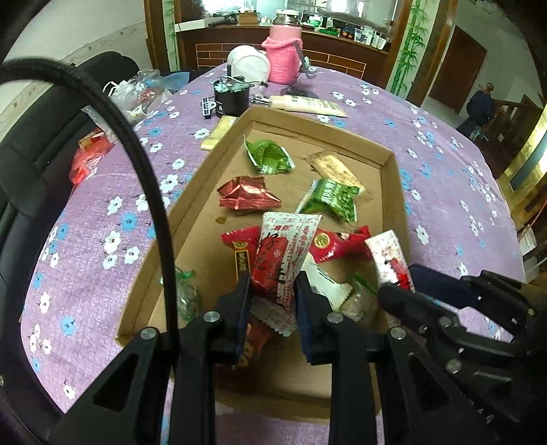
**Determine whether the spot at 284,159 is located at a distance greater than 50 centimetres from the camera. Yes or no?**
no

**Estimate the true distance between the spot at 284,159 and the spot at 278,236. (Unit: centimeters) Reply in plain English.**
distance from the spot at 284,159 to the spot at 278,236 is roughly 13.3 centimetres

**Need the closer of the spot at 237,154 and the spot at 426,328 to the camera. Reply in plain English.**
Out of the spot at 237,154 and the spot at 426,328, closest to the camera is the spot at 426,328.

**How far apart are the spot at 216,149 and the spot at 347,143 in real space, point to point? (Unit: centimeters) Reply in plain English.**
Between the spot at 216,149 and the spot at 347,143, the distance is 16.5 centimetres.

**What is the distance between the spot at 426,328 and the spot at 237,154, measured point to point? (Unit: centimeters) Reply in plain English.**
The actual distance between the spot at 426,328 and the spot at 237,154 is close to 25.0 centimetres.

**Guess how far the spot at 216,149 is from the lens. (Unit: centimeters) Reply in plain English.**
From where the picture was taken, the spot at 216,149 is about 20.4 centimetres away.

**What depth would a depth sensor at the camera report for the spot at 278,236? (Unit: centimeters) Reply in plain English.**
Relative to the camera, the spot at 278,236 sits at a depth of 11.5 centimetres.

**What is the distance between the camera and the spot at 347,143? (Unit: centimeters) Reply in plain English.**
The depth of the spot at 347,143 is 24.8 centimetres.

